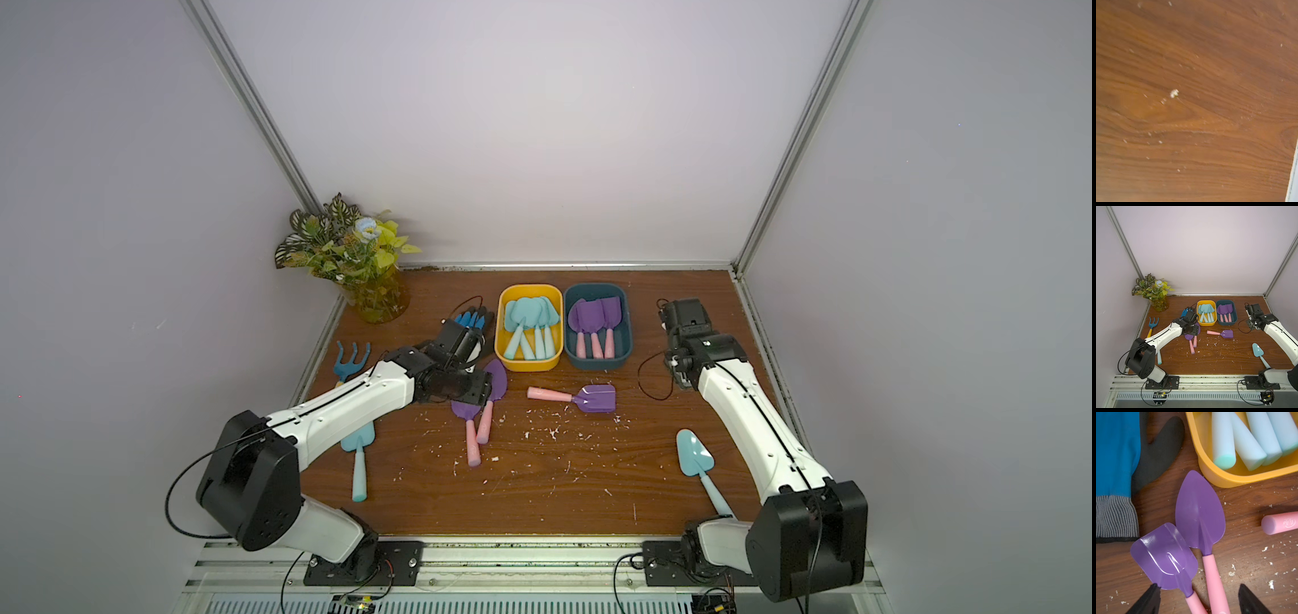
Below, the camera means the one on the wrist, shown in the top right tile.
distance camera the surface at 1155,166
Answer:
Seen from the camera, the surface at 1155,166 lies at a depth of 24.8cm.
What's the camera's distance to the surface at 1126,153?
Answer:
The surface at 1126,153 sits 23.7cm from the camera.
Estimate how far from the lens the surface at 1166,110 is.
Answer:
In camera coordinates, the surface at 1166,110 has a depth of 25.2cm.
Could you estimate how far the surface at 1209,60 is from the camera?
Answer:
The photo places the surface at 1209,60 at a depth of 27.2cm.
